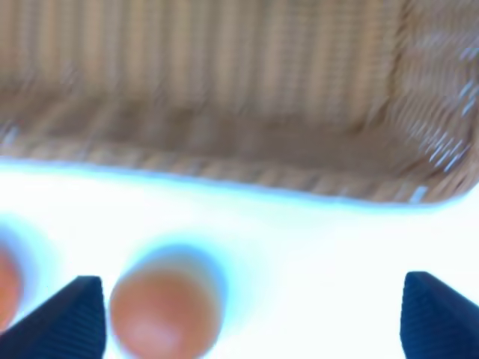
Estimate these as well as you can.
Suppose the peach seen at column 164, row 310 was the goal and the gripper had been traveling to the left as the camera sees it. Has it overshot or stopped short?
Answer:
Stopped short.
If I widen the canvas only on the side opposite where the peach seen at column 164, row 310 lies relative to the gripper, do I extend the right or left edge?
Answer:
Right.
